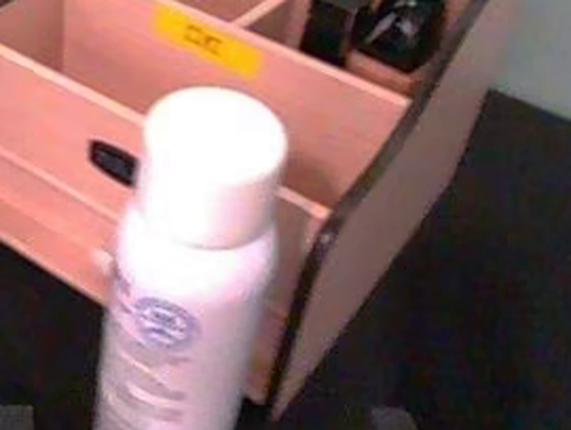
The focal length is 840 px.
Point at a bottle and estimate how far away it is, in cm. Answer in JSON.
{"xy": [195, 261], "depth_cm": 20.3}
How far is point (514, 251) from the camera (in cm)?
40.0
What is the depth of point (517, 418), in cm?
32.2
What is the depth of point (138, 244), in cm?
20.9
